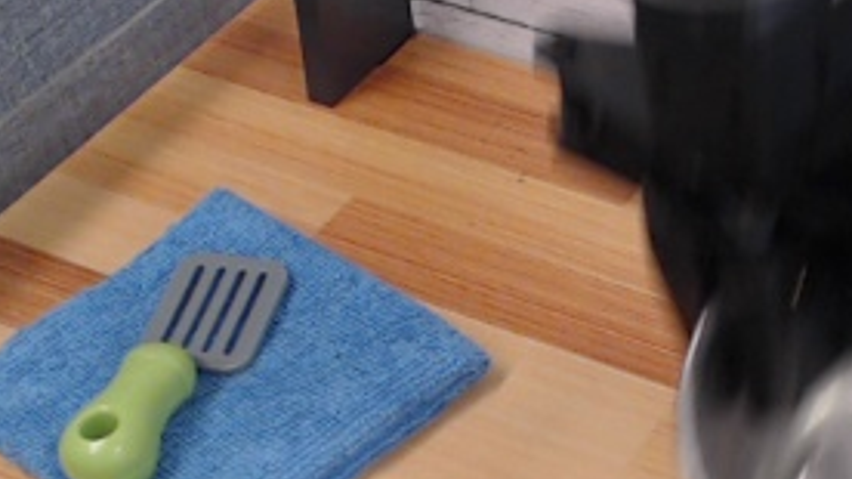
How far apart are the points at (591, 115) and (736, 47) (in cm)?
6.9
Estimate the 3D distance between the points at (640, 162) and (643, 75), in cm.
1.9
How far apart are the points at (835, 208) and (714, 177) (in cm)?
2.4
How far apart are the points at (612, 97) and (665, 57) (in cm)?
2.9
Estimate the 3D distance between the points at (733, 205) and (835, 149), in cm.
2.8
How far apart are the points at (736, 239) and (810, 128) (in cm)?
3.7
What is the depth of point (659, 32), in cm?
31.4
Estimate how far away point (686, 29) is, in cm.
30.8
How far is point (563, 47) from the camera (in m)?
0.356
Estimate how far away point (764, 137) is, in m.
0.313
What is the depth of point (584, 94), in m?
0.350
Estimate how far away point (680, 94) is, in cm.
32.1
